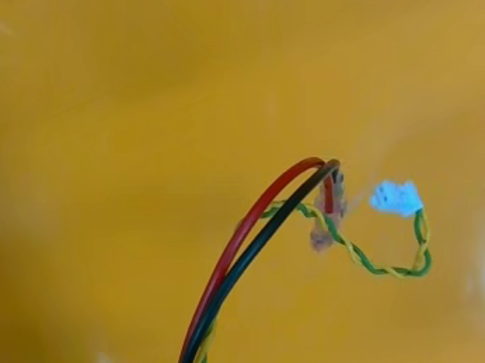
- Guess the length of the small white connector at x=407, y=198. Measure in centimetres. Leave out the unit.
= 1.7
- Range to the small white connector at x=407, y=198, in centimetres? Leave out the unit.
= 19.1
